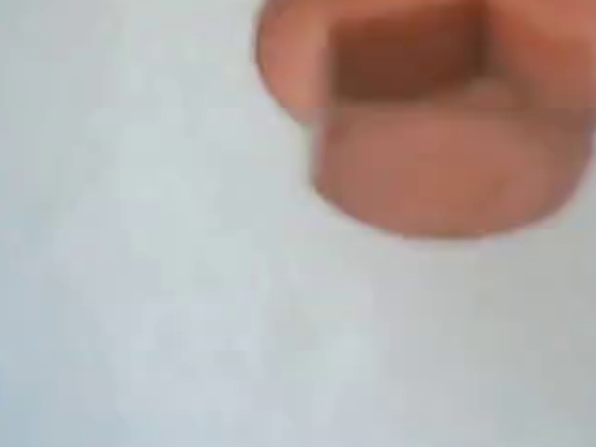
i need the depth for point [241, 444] Around 15.2 cm.
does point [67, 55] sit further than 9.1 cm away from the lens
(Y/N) Y.
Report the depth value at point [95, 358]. Around 14.1 cm.
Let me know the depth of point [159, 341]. Around 14.1 cm.
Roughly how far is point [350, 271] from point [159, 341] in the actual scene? Around 3.3 cm.
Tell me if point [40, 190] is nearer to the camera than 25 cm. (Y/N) Y.
